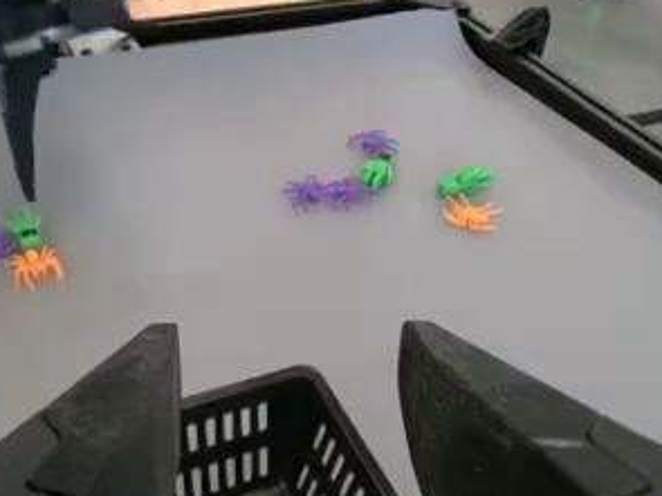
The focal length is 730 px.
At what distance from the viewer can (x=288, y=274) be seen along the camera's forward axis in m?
0.360

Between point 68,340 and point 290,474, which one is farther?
point 68,340

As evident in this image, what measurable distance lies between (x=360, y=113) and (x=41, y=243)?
0.744 ft

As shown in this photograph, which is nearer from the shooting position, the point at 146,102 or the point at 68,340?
the point at 68,340

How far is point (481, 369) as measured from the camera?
0.091 metres

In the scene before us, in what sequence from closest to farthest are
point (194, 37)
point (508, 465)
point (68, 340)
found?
point (508, 465) < point (68, 340) < point (194, 37)

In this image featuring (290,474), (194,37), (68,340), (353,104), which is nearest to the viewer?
(290,474)

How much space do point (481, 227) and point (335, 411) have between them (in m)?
0.192

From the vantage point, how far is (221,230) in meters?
0.385

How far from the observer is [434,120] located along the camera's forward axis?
49.1 cm

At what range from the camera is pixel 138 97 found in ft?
1.596

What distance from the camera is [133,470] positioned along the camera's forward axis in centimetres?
7.0

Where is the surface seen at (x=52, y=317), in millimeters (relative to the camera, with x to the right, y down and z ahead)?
(-129, 32, 325)

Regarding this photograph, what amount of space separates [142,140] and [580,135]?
10.91 inches

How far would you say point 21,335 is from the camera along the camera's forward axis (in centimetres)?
31.5

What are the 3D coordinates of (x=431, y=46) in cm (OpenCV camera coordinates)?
(7.6, -15.7, 58.4)

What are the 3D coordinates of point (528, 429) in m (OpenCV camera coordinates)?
(0.019, 0.018, 0.076)

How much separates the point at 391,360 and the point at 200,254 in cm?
11.1

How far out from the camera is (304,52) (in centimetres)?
56.0

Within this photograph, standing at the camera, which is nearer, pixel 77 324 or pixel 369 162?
pixel 77 324

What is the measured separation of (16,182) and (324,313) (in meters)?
0.198

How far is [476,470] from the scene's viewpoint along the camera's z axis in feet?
0.277

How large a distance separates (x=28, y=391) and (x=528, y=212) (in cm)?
27.6
